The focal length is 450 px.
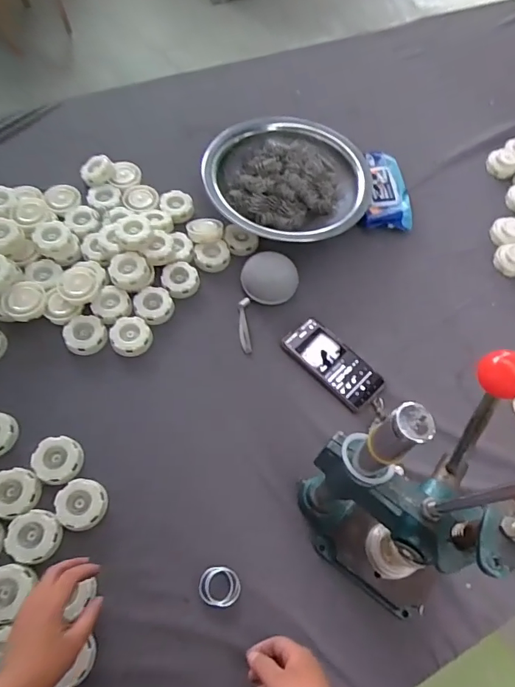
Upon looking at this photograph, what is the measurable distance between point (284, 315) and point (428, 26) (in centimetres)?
107.7

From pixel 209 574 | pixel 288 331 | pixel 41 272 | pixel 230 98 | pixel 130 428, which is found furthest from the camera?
pixel 230 98

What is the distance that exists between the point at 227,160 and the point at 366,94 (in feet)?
1.891

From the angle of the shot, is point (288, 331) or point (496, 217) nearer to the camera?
point (288, 331)

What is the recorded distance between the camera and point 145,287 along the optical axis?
89.9 cm

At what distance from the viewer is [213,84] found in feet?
3.935

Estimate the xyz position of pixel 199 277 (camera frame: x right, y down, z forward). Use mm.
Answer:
(-114, -131, 896)

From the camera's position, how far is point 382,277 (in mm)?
833

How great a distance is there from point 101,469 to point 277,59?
1.178 m

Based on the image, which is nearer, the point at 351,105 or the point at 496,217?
the point at 496,217

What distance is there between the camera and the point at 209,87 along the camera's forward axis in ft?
3.912

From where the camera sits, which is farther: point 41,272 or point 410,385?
point 41,272

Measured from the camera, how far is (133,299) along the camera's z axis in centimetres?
88.3

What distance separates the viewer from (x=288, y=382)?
780 millimetres

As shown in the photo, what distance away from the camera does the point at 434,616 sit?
610mm

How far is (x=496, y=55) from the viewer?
1254 millimetres

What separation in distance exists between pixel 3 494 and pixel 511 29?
1.631 m

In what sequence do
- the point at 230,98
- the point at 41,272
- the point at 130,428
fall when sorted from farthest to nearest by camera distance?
1. the point at 230,98
2. the point at 41,272
3. the point at 130,428

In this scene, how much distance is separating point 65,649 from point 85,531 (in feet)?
0.629

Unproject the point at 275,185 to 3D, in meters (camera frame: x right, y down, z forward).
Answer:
(0.037, -0.327, 0.938)

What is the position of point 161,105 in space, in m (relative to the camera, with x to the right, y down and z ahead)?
(-0.237, -0.585, 1.114)

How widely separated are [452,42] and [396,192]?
0.676 m

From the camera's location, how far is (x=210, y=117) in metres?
1.181
